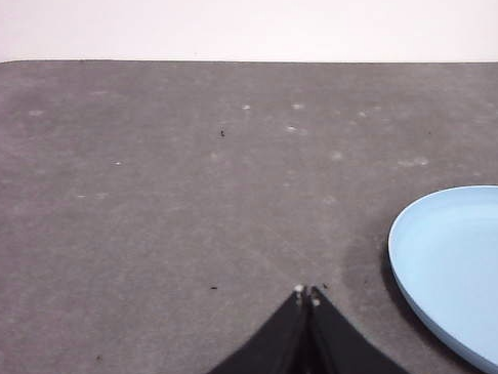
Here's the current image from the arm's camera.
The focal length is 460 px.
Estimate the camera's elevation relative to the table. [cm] 21.3
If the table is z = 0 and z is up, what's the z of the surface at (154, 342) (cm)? 0.0
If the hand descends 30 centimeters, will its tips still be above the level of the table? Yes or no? No.
